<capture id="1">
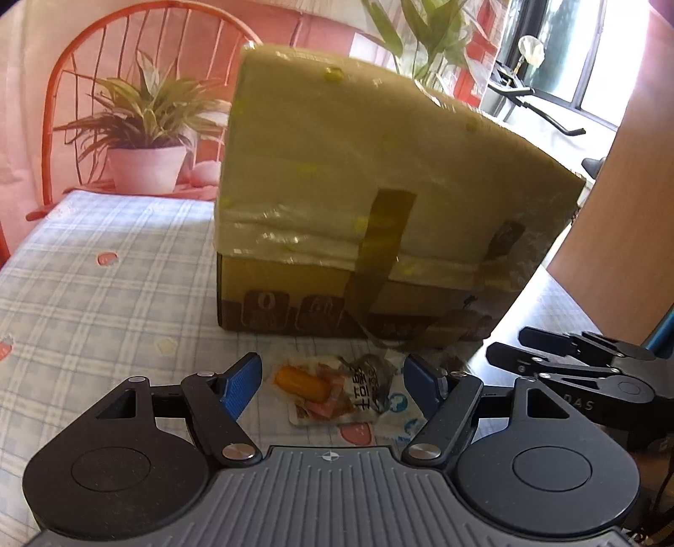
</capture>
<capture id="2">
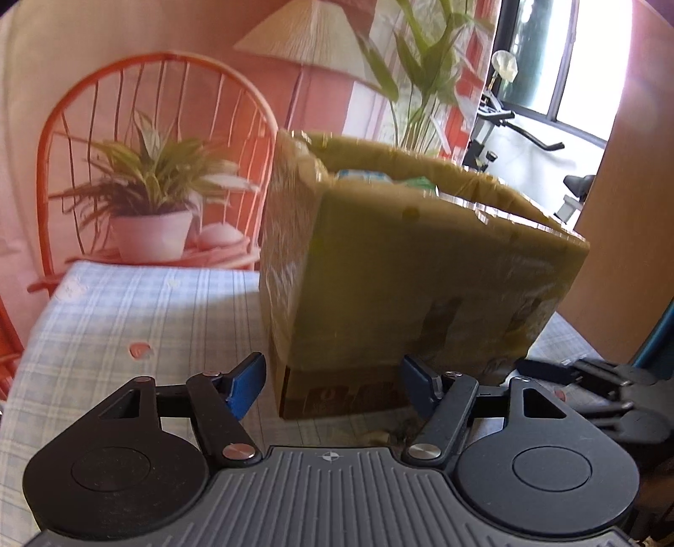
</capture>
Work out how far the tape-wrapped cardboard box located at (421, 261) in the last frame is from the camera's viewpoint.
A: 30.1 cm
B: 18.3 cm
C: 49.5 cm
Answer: B
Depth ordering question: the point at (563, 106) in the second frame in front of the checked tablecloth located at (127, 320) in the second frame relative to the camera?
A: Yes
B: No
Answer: B
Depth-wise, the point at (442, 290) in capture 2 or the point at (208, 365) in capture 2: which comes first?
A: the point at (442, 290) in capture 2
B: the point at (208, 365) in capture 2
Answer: A
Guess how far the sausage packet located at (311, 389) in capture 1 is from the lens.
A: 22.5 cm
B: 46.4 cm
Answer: A
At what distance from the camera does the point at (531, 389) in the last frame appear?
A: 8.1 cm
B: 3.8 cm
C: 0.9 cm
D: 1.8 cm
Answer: A
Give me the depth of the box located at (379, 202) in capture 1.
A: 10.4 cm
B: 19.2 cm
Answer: B
